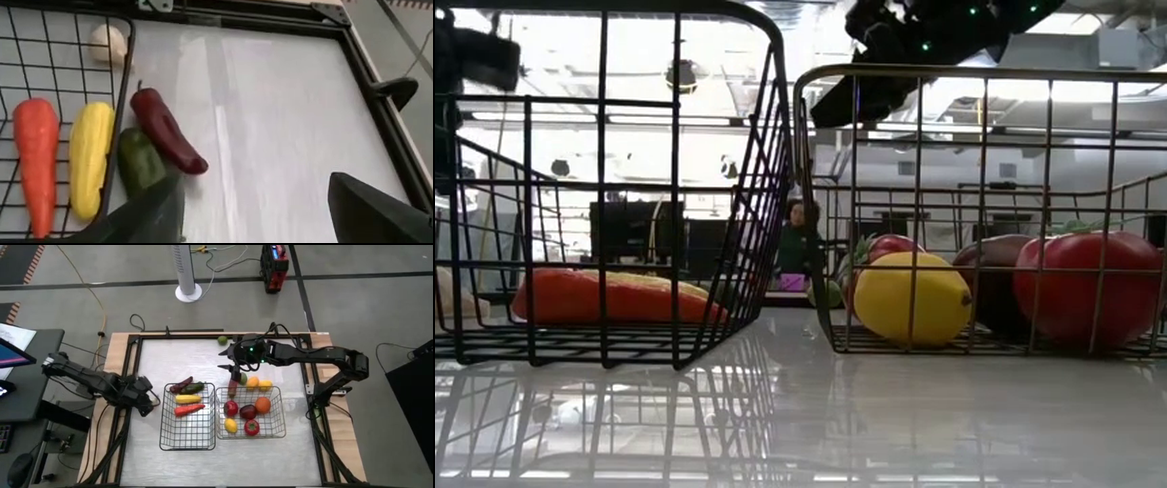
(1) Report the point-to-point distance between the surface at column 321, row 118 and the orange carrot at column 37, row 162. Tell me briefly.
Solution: Roughly 35 cm in a straight line.
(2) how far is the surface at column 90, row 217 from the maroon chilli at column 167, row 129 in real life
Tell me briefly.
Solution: Estimated: 11 cm.
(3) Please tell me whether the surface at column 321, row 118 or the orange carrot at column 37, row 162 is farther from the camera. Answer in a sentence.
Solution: The surface at column 321, row 118 is more distant.
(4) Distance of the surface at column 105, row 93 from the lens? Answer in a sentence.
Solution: Its depth is about 41 cm.
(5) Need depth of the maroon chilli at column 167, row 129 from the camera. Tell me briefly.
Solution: Approximately 36 cm.
